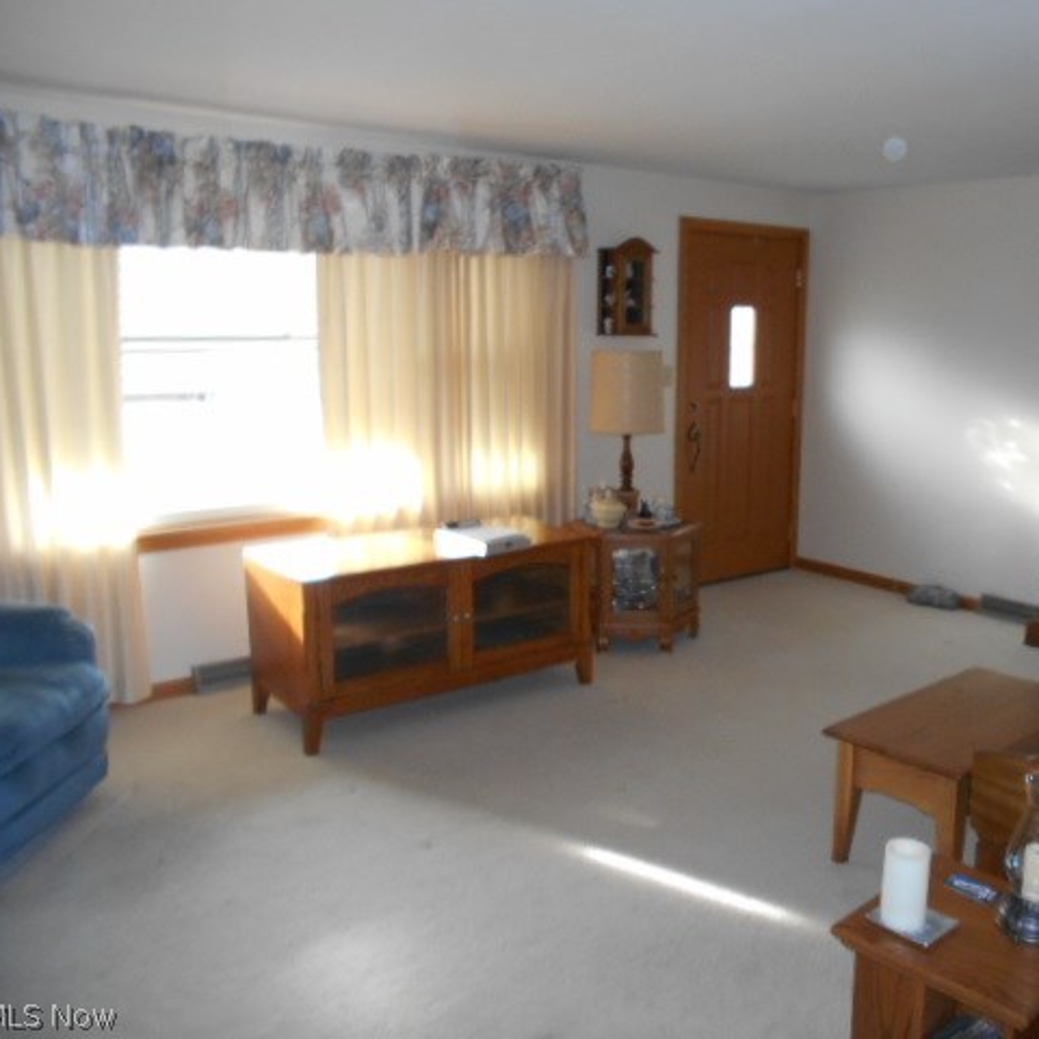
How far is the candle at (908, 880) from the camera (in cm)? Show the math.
Edges: (909, 837), (901, 935)
Physical size ≈ 16.9 cm
Size in the image = √((909 − 901)² + (935 − 837)²) = 98 px
Focal length ≈ 1040 px
Distance = focal length × physical size / size in the image = 1040 × 16.9 / 98 = 179.3 cm
